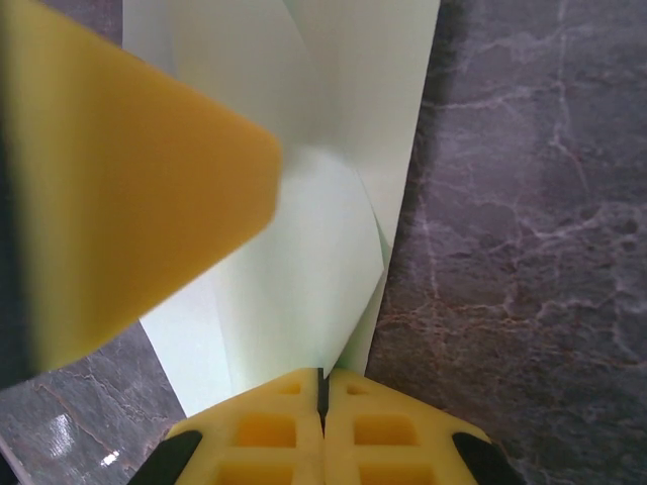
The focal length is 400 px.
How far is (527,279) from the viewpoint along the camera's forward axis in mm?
65

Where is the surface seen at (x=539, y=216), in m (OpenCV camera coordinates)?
(0.033, -0.004, 0.062)

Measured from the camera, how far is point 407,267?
0.076m

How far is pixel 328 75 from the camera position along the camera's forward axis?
0.074 meters

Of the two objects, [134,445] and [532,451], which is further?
[134,445]

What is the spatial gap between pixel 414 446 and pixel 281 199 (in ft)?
0.176

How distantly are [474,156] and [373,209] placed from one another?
0.068 ft

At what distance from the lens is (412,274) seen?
76mm

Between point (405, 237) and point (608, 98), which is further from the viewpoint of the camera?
point (405, 237)

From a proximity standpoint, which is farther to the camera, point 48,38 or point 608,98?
point 608,98

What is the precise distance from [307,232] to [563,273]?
0.048m

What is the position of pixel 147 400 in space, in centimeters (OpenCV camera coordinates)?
(-6.8, 6.1, 14.8)

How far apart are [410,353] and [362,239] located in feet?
0.082

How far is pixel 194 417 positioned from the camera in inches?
2.69

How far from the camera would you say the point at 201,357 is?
11.9 cm

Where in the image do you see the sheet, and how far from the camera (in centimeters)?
(324,231), 8.2 centimeters

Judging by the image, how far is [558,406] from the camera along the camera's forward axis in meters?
0.066

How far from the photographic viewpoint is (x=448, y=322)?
0.074 meters
